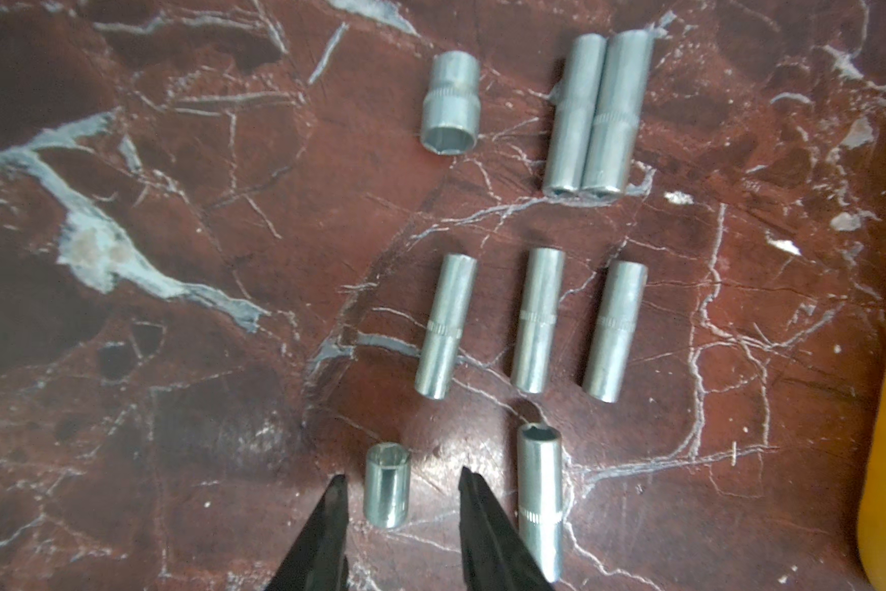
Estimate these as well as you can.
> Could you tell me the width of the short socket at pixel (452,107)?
roughly 1.7 centimeters
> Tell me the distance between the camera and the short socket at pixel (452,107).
roughly 10.0 centimeters
